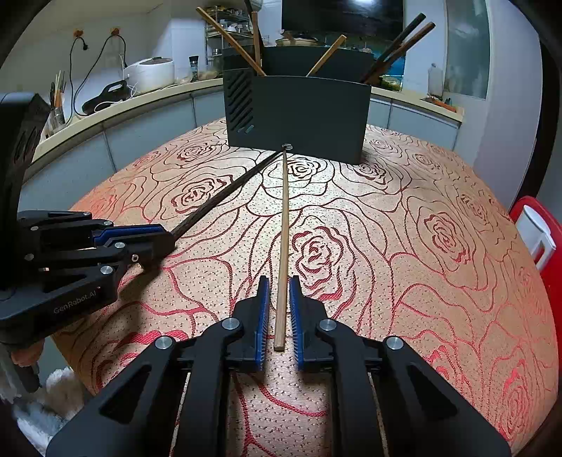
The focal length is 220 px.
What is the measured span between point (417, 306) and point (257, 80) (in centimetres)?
30.7

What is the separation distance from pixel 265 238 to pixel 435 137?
1124 millimetres

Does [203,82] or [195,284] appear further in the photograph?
[203,82]

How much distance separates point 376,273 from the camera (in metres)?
0.140

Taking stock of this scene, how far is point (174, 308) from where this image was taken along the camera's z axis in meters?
0.117

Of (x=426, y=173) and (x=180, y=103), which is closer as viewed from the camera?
(x=426, y=173)

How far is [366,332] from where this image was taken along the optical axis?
0.352 feet

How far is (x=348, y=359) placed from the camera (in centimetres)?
6.0

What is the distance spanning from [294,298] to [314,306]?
0.010 metres

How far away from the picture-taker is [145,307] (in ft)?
0.375

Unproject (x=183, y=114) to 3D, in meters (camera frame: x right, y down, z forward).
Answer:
(-0.402, -0.488, 0.747)

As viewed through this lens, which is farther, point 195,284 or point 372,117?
point 372,117

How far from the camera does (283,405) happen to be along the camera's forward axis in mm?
78

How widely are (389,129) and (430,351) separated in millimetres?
1100

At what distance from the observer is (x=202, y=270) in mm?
141

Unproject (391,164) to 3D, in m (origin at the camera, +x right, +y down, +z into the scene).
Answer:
(0.172, -0.102, 0.290)

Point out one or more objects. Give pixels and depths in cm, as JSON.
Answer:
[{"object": "light chopstick", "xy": [283, 225], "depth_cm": 17.7}, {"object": "black holder", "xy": [302, 116], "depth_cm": 25.7}]

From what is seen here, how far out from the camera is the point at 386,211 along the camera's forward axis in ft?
0.641
